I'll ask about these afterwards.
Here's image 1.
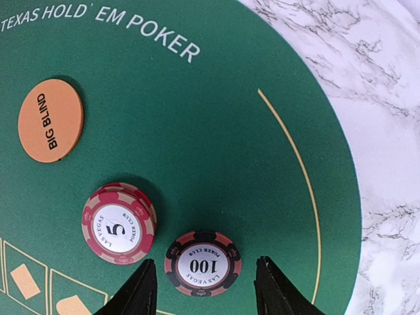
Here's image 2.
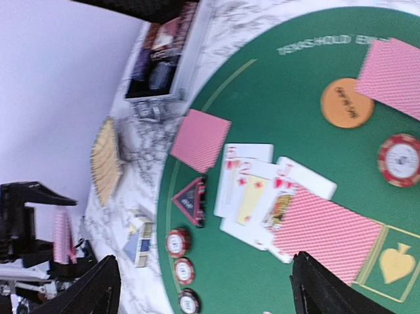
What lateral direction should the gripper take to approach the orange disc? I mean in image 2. Right.
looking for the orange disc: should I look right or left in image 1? Left.
